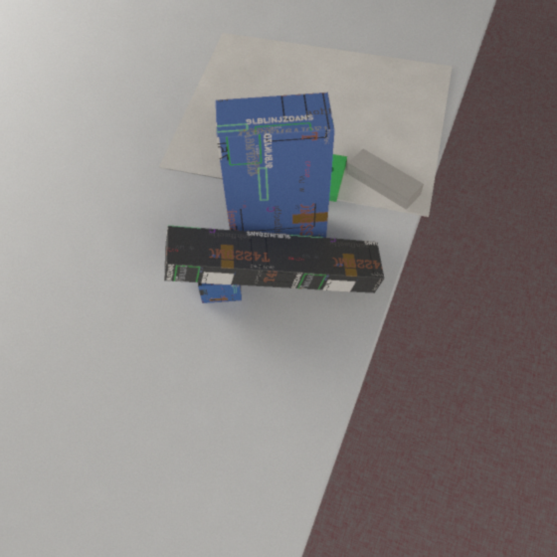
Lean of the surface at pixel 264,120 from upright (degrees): 90
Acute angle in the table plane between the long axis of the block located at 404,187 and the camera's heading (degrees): 47
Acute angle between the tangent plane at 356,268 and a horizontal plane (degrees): 14
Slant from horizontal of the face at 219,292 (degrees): 90
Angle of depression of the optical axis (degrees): 58
